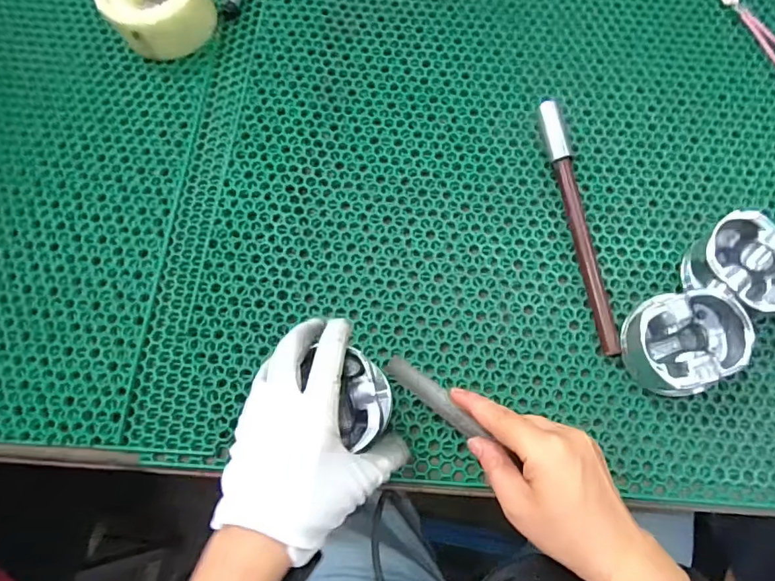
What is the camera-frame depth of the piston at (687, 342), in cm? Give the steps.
Edges: (619, 341), (755, 341)
Physical span parallel to the image plane ≈ 11.1 cm
Apparent span = 755 − 619 = 136 px
Focal length ≈ 480 px
Depth = focal length × physical span ÷ apparent span = 480 × 11.1 ÷ 136 = 39.2 cm
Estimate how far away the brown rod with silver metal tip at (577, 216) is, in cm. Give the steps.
Edges: (544, 101), (615, 357)
Physical span parallel to the image plane ≈ 24.2 cm
Apparent span = √((615 − 544)² + (357 − 101)²) = 266 px
Depth = focal length × physical span ÷ apparent span = 480 × 24.2 ÷ 266 = 43.7 cm
